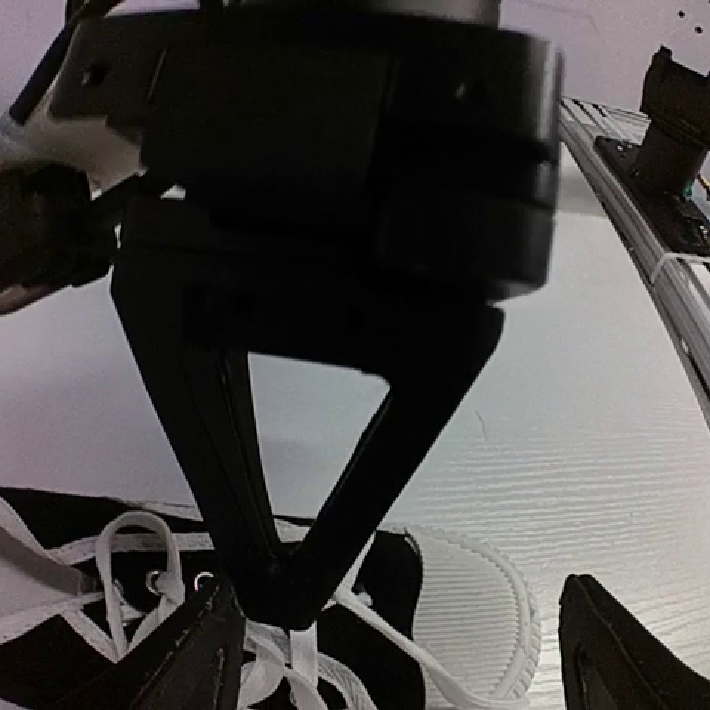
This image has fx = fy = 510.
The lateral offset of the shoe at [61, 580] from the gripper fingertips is 0.118 m to the left.
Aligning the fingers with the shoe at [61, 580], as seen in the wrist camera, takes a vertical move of 0.043 m down.
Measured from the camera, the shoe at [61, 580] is 0.134 m away.
